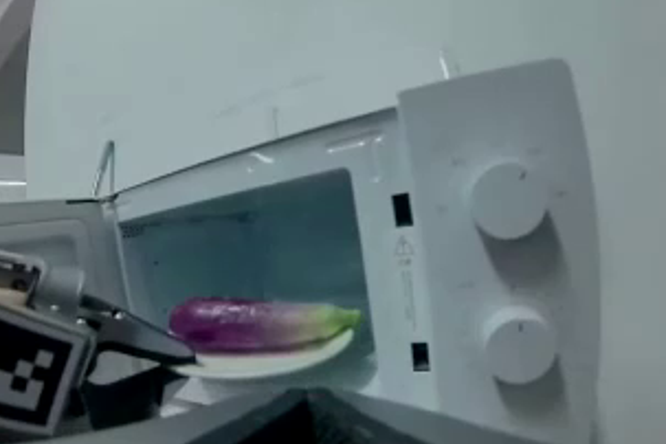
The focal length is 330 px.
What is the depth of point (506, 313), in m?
0.154
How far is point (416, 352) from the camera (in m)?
0.211
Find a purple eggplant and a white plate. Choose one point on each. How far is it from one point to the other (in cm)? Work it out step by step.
Purple eggplant: pixel (212, 324), depth: about 27.5 cm
White plate: pixel (227, 368), depth: about 24.3 cm
Difference across the image: about 3.3 cm
Depth difference = 27.5 - 24.3 = 3.2 cm
Straight-line distance = sqrt(difference across the image^2 + depth difference^2) = sqrt(3.3^2 + 3.2^2) = 4.6 cm
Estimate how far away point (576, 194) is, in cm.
13.9
